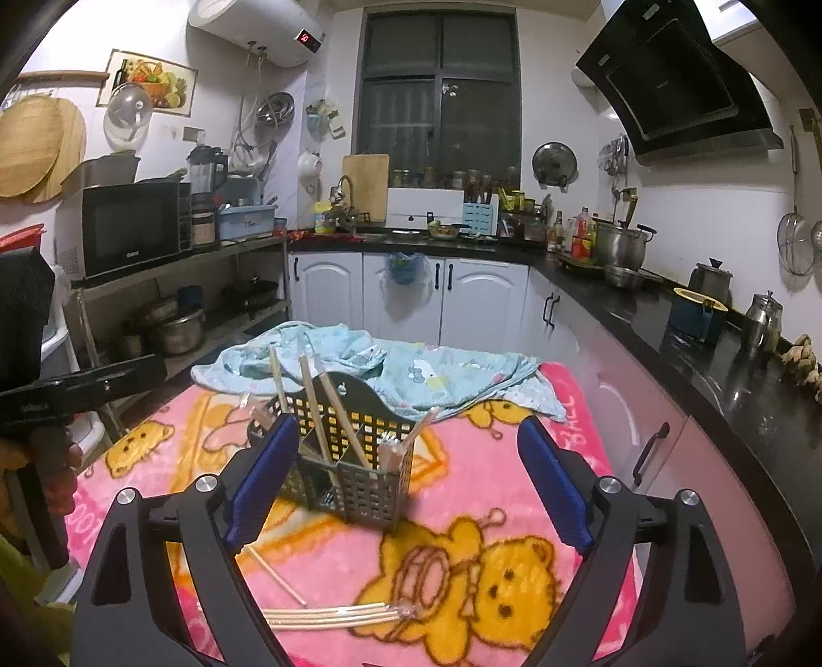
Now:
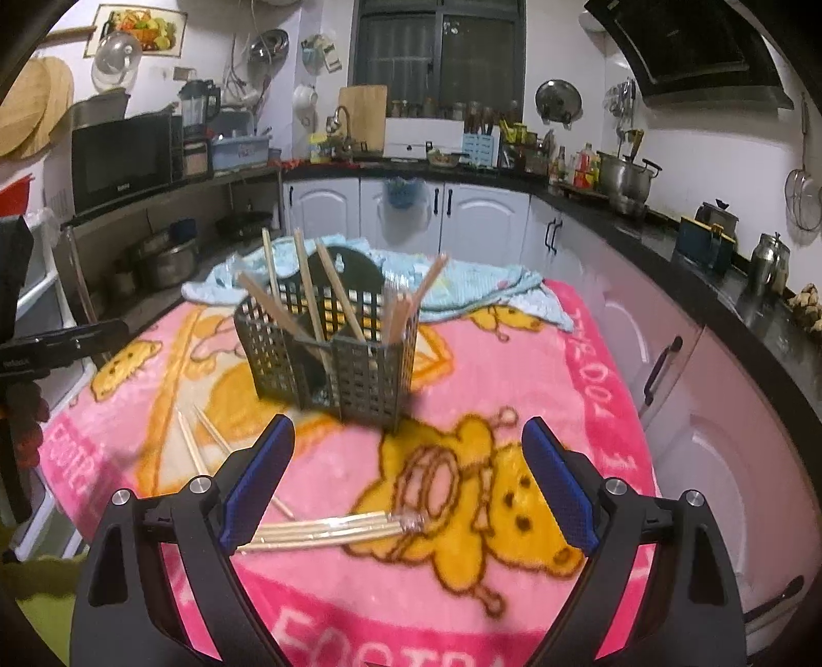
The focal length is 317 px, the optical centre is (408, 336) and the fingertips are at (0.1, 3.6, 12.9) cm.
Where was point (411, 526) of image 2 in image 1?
[406, 613]
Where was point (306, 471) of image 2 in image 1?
[315, 567]
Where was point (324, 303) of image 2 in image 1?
[329, 419]
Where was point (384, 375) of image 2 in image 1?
[384, 486]
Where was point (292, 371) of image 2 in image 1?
[301, 479]
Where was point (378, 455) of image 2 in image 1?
[379, 554]
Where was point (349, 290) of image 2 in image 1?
[351, 413]
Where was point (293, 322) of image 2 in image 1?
[300, 440]
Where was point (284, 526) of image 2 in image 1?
[297, 612]
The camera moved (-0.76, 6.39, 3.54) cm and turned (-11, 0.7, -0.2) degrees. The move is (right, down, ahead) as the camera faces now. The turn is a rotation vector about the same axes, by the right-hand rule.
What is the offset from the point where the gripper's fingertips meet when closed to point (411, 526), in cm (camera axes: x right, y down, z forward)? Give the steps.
Same point in image 1: (406, 613)
Lens distortion: too large to triangulate
Depth by eye ≈ 22.4 cm
Right of the camera ≈ 0.3 cm
Down from the camera ≈ 15.4 cm
Offset = (right, down, depth) - fingertips = (0.3, 15.4, 22.4) - (0.1, 3.6, 12.9) = (0.2, 11.8, 9.5) cm
Between the fingers? no
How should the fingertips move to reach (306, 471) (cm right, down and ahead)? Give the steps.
Same point in image 1: (315, 567)
Lens distortion: too large to triangulate
Depth by eye ≈ 26.3 cm
Right of the camera ≈ -9.4 cm
Down from the camera ≈ 12.5 cm
Offset = (right, down, depth) - fingertips = (-9.4, 12.5, 26.3) - (0.1, 3.6, 12.9) = (-9.5, 8.9, 13.4) cm
Between the fingers? no
